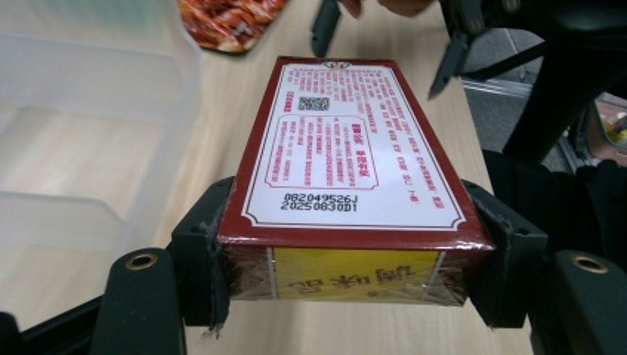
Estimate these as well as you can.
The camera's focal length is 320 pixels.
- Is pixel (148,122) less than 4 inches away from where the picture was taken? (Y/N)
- N
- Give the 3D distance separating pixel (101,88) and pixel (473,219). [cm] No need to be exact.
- Around 24 centimetres, point to point.
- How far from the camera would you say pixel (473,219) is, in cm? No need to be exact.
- The camera is 7 centimetres from pixel (473,219).
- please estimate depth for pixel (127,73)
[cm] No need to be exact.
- Around 20 centimetres.
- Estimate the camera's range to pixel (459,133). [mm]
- It's about 275 millimetres away.
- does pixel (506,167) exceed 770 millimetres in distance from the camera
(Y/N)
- N
